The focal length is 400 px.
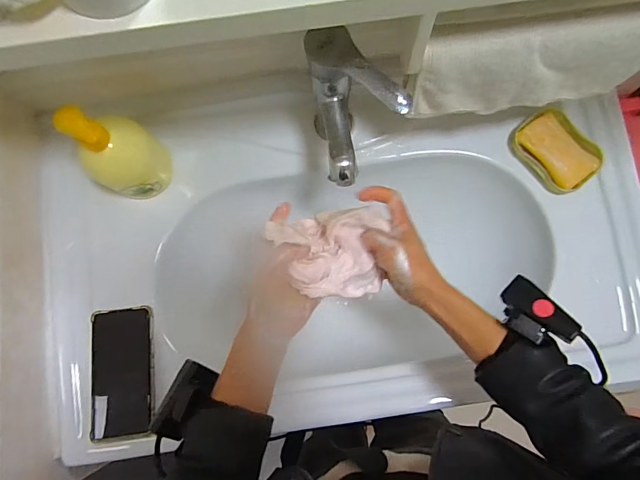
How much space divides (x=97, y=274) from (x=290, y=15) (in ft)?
1.437

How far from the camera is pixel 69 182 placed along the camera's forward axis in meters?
0.574

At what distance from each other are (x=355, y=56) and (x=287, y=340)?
283mm

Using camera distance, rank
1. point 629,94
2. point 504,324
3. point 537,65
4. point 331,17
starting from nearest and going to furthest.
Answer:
point 331,17 → point 504,324 → point 537,65 → point 629,94

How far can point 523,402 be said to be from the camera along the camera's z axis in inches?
12.54

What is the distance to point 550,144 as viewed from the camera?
533 mm

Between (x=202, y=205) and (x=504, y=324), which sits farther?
(x=202, y=205)

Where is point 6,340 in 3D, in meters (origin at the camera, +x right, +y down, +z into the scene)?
(-0.354, 0.116, 0.477)

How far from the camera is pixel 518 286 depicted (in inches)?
13.62

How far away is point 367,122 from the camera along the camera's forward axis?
0.570 m

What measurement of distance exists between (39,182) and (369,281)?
0.461 meters

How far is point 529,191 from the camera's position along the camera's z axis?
0.554m

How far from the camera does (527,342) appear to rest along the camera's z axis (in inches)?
13.05

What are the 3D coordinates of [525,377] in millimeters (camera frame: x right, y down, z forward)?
(178, 119, 321)

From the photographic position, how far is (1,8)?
0.984 feet

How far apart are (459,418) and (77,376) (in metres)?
0.536

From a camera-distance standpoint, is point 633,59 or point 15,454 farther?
point 15,454

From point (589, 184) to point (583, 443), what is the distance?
0.385 metres

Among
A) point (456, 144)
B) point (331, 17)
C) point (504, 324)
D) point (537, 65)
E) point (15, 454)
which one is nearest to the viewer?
point (331, 17)

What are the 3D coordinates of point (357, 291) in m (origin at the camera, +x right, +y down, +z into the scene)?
(0.042, 0.056, 0.423)

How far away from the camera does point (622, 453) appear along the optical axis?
26.9 cm

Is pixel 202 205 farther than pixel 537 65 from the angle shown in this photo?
Yes

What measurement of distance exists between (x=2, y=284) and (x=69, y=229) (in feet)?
0.342
